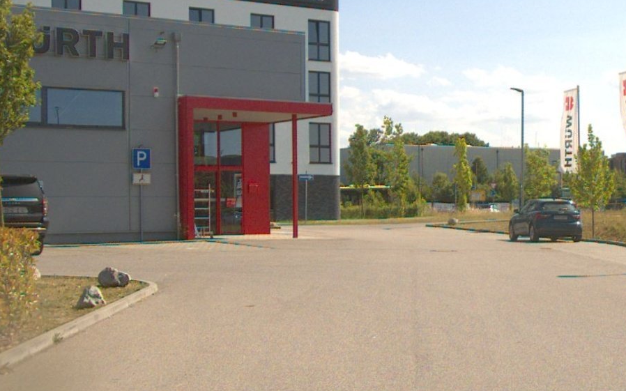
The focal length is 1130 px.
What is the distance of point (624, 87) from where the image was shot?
47.6 metres

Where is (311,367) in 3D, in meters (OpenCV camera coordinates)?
(-0.01, 1.47, 10.16)

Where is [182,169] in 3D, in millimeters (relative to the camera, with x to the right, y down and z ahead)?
(-4115, -796, 36574)

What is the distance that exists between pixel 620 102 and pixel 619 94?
332 millimetres

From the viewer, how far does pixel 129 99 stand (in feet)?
118

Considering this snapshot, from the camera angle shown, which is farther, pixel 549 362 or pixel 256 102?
pixel 256 102

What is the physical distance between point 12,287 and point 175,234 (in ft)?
83.5

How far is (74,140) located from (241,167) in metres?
8.58

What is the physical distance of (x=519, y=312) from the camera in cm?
1431

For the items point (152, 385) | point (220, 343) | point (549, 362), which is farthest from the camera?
point (220, 343)

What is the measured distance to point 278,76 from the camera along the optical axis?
3849 centimetres

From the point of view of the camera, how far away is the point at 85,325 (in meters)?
13.2

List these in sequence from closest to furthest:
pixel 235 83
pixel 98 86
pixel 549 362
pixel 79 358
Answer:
pixel 549 362 → pixel 79 358 → pixel 98 86 → pixel 235 83

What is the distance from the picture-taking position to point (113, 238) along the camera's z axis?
35645mm

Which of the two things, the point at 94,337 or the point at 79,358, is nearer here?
the point at 79,358

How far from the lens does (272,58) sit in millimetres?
38370

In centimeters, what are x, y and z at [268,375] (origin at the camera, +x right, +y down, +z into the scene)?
(-37, 144, 951)

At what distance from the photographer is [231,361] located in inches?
412

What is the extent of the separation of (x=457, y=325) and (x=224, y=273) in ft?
33.3

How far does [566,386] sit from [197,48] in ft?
96.5

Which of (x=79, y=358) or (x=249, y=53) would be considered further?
(x=249, y=53)

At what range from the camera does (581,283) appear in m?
18.7

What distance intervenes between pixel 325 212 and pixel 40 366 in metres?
63.4
